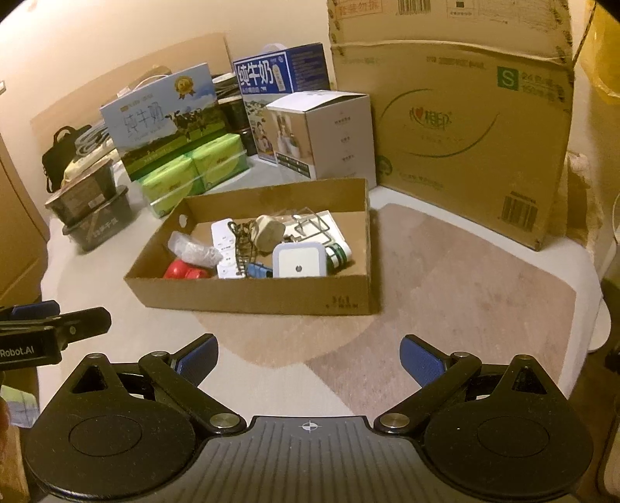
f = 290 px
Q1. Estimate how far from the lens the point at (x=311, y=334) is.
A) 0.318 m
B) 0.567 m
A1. A

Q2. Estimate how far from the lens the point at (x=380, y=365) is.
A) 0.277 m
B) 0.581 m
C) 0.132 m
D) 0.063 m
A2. A

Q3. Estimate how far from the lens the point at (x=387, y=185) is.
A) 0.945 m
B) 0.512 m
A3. B

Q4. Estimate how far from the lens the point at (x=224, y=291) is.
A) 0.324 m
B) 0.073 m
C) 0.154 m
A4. A

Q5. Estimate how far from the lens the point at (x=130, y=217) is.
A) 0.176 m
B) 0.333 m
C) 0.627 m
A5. C

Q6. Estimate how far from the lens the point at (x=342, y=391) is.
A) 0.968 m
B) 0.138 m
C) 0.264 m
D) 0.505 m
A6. C

